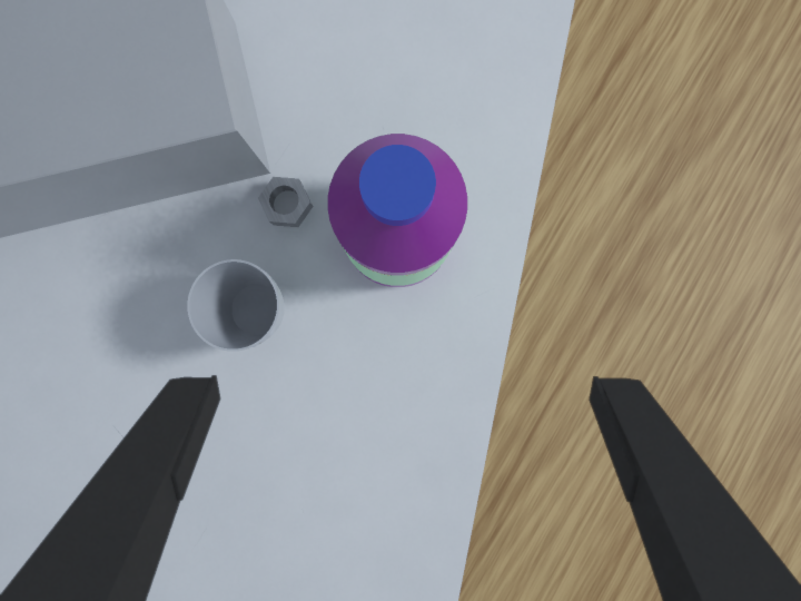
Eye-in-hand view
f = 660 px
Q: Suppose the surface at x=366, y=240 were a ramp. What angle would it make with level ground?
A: 54 degrees
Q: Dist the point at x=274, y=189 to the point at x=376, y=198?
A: 13 centimeters
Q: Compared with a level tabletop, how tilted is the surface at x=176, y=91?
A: 0 degrees
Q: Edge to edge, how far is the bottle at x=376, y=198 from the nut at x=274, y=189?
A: 2 centimeters
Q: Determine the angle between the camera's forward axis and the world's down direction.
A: 3 degrees
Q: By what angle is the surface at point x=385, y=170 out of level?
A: 0 degrees
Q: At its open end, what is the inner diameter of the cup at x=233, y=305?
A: 4 centimeters
